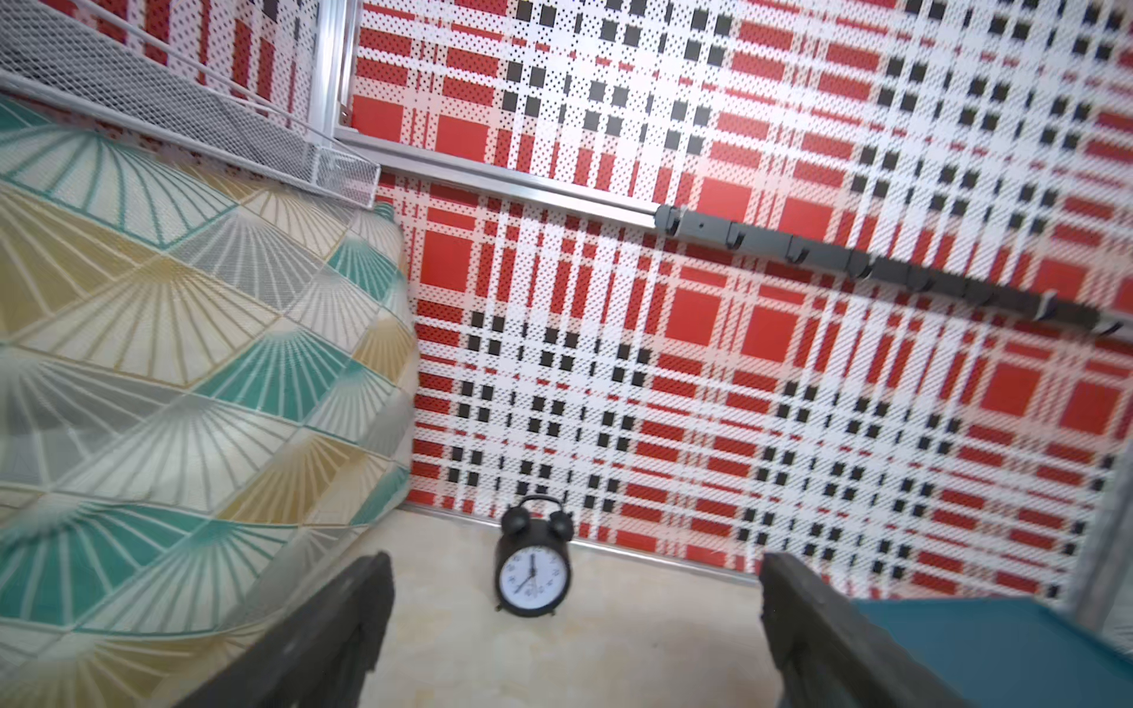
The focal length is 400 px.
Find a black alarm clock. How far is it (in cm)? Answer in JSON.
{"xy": [533, 573], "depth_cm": 44.0}
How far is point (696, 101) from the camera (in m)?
0.525
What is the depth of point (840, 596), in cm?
7.8
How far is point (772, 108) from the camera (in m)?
0.525
